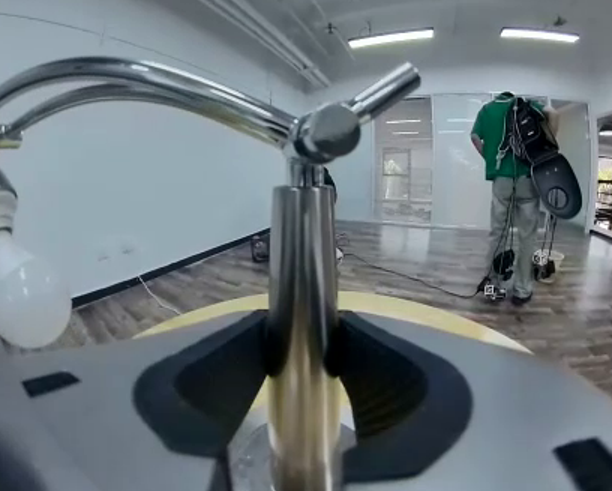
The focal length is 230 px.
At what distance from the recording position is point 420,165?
3714mm

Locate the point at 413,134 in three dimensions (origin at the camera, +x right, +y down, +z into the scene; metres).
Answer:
(2.001, -1.970, 3.595)

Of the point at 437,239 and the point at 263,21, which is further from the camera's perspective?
the point at 437,239

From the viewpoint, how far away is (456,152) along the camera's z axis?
3331 millimetres

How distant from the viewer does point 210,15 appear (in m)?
1.730

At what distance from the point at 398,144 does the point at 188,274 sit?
3982mm

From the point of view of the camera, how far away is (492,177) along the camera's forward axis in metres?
1.409

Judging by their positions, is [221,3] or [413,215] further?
[413,215]

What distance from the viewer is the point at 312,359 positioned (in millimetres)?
83

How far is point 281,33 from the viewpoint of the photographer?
2113mm

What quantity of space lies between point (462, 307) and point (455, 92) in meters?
3.699

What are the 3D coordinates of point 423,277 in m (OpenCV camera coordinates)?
(1.121, 0.328, 2.066)

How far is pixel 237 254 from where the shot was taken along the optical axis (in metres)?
2.803

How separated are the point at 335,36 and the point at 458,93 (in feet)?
8.272

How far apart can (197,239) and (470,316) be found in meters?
2.665

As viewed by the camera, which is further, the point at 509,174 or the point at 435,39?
the point at 435,39

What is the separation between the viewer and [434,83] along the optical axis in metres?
3.071

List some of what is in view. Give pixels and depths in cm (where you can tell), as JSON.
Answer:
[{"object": "bare white bulb", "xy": [9, 292]}, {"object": "upright chrome post", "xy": [302, 272], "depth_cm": 7.6}]
